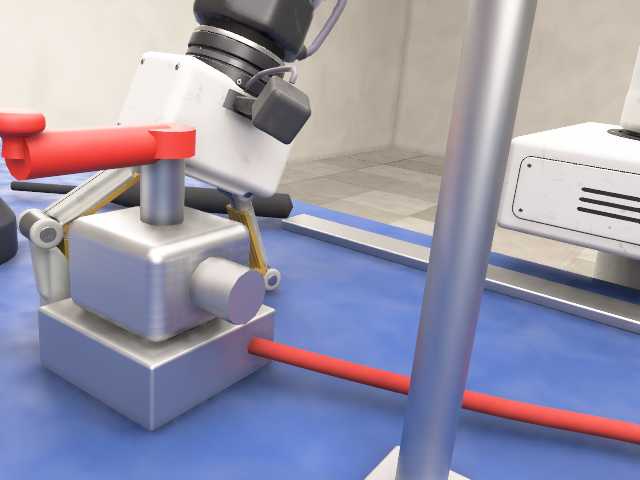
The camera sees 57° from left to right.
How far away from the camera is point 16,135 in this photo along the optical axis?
0.227 meters

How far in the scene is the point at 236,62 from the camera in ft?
1.166

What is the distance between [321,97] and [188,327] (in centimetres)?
501.5

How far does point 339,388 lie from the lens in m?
0.327

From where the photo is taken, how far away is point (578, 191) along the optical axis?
1.546ft

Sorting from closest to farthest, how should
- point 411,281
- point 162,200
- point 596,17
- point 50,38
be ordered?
point 162,200 → point 411,281 → point 50,38 → point 596,17

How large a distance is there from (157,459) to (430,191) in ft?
14.197

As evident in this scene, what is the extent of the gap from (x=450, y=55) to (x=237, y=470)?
19.974 ft

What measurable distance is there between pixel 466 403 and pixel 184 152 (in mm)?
189

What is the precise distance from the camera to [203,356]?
292mm

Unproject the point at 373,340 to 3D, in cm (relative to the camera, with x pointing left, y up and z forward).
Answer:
(-3.5, -6.5, 38.6)

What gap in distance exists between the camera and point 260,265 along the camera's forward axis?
1.420ft

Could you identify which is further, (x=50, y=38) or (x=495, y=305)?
(x=50, y=38)

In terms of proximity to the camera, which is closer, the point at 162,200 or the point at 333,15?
the point at 162,200

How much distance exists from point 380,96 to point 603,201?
18.772 ft

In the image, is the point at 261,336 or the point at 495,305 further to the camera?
the point at 495,305

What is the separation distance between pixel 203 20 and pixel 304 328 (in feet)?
0.688

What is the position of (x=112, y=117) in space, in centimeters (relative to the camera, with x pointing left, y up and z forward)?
(120.7, 71.3, 345.2)

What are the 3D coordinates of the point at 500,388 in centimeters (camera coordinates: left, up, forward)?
(-10.4, -8.6, 34.3)

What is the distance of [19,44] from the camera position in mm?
2912

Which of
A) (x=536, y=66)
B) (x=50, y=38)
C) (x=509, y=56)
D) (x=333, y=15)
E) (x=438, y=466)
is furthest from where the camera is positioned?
(x=536, y=66)

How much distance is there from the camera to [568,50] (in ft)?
17.288

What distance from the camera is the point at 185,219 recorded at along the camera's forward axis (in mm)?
313
